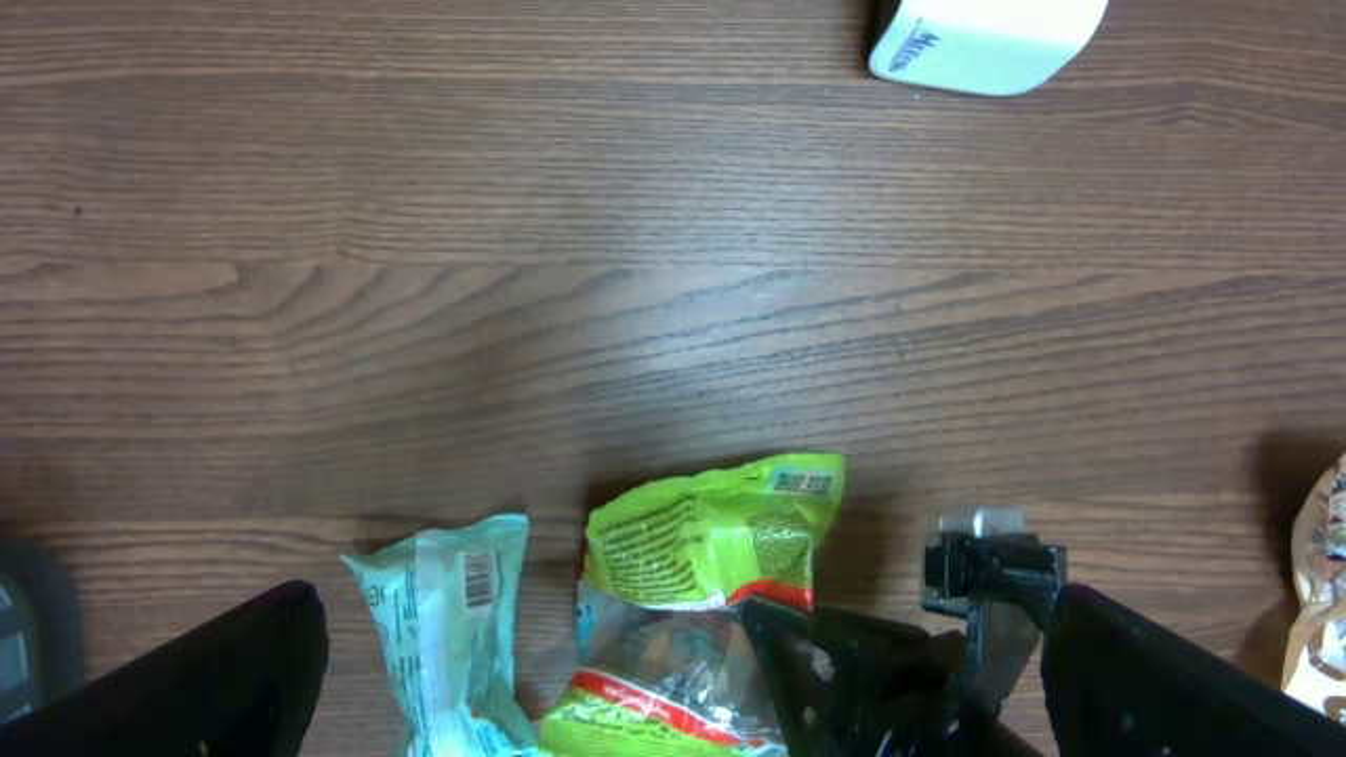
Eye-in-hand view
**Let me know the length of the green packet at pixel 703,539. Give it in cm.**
Roughly 11.5cm

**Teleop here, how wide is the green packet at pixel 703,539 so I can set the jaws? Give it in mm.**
Roughly 61mm

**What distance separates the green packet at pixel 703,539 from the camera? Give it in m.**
Roughly 0.307m

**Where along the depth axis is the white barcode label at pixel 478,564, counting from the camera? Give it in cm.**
Roughly 31.7cm

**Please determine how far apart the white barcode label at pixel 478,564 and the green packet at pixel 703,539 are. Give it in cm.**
Roughly 10.6cm

